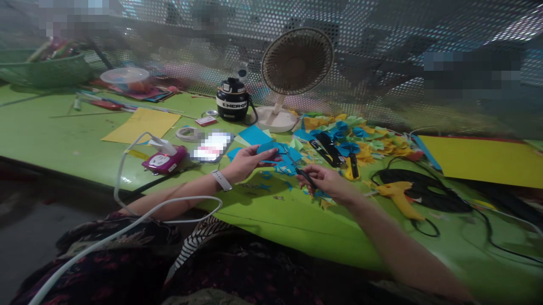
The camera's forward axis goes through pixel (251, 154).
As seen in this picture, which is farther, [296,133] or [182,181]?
[296,133]

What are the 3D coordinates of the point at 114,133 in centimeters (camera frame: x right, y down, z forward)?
(-43.0, -8.7, 41.6)

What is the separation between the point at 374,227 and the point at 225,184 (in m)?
0.272

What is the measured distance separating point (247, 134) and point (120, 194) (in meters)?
0.386

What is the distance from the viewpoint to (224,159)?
0.384m

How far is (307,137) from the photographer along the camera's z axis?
1.641 ft

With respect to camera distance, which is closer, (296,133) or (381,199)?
(381,199)

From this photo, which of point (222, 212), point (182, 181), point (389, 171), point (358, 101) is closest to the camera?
point (222, 212)

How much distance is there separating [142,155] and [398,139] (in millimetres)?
760

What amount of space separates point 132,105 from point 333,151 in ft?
2.515

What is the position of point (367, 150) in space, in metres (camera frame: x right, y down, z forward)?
(0.405, -0.015, 0.456)

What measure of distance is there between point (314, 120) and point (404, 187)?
389 mm

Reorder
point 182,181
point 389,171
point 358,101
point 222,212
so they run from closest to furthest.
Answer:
point 222,212 → point 182,181 → point 389,171 → point 358,101

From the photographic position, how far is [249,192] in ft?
1.045

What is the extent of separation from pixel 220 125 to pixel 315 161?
37.4cm

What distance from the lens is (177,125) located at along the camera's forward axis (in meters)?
0.471

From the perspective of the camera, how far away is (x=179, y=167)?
342mm

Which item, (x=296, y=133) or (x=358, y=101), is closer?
(x=296, y=133)

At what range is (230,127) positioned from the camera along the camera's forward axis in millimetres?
497

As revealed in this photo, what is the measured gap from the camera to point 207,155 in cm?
40.3

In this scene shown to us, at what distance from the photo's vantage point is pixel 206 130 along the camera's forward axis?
48.9cm

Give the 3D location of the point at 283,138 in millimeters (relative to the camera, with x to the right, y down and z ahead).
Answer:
(120, -77, 490)

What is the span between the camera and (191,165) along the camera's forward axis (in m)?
0.354
